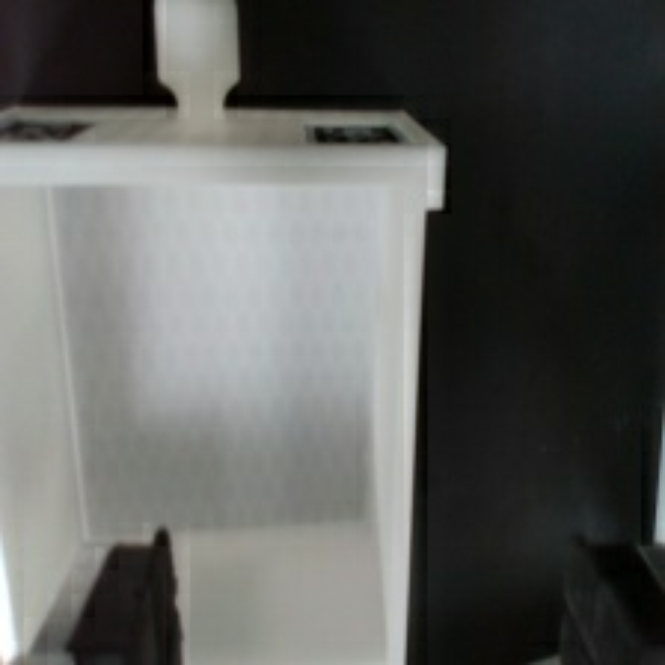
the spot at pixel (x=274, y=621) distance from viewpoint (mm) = 134
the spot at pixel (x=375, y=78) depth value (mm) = 139
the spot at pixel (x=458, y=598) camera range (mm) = 178
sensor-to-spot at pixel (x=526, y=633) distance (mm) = 184
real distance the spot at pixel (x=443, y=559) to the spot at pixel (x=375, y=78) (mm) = 100
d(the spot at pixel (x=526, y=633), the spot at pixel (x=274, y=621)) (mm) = 106
